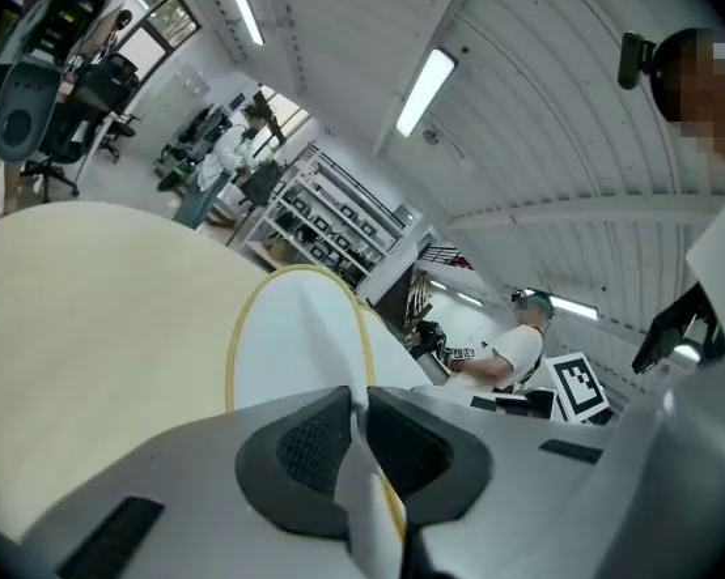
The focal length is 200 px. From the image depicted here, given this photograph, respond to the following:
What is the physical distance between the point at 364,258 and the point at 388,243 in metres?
0.599

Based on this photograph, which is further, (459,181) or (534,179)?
(459,181)

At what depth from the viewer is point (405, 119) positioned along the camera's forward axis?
5.732 feet

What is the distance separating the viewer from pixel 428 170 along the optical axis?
293.5 cm

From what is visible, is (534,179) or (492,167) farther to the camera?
(492,167)

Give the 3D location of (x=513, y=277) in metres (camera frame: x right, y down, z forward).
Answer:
(3.144, -0.255, 3.528)

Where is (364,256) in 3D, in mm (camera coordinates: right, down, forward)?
(35, -580, 3463)

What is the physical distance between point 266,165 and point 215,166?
507mm

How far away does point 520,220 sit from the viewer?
1987 millimetres

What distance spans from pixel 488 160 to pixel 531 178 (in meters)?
0.548

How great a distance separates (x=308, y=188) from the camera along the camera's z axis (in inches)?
115.44

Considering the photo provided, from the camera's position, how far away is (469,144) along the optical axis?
1867 millimetres

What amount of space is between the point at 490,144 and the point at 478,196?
987 mm

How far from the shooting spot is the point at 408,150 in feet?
9.241

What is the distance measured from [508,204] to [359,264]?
2.410 metres

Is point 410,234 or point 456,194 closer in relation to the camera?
point 456,194

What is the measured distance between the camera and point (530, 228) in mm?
2172

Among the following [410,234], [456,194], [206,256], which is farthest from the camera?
[410,234]

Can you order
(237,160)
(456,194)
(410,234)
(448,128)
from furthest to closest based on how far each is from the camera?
(410,234) > (456,194) > (448,128) > (237,160)

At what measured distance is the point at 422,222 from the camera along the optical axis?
11.908 ft

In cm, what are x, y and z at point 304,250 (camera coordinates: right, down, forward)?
(-95.5, -64.7, 314.6)

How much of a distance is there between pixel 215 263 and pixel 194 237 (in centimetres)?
14.6

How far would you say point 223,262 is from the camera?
0.617 m
